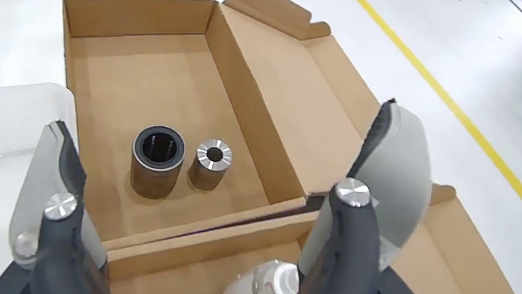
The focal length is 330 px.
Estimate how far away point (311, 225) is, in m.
0.34
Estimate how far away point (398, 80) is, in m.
1.67
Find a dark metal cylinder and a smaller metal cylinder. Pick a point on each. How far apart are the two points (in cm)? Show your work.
Dark metal cylinder: at (157, 150), depth: about 34.1 cm
Smaller metal cylinder: at (212, 160), depth: about 36.8 cm
Gap in the image plane: about 5.8 cm
Depth gap = 36.8 - 34.1 = 2.7 cm
Distance = sqrt(gap in the image plane^2 + depth gap^2) = sqrt(5.8^2 + 2.7^2) = 6.4 cm
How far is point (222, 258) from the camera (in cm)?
34.0
